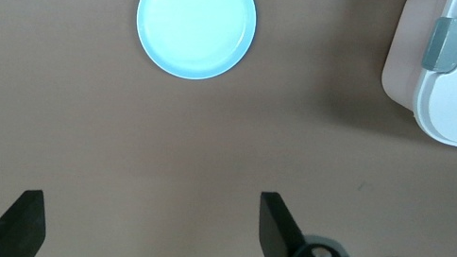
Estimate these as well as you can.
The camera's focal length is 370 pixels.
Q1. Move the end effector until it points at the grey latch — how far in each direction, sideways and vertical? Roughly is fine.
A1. 334 millimetres right, then 72 millimetres up

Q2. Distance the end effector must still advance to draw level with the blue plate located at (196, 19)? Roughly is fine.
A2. 429 millimetres

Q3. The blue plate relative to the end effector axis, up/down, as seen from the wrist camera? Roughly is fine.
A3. 112 millimetres up

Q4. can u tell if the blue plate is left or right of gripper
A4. Right

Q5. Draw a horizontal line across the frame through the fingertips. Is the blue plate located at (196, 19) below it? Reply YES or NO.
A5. NO

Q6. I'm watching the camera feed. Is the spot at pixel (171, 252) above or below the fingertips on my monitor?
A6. Below

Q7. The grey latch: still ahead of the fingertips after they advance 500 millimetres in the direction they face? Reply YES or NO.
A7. NO

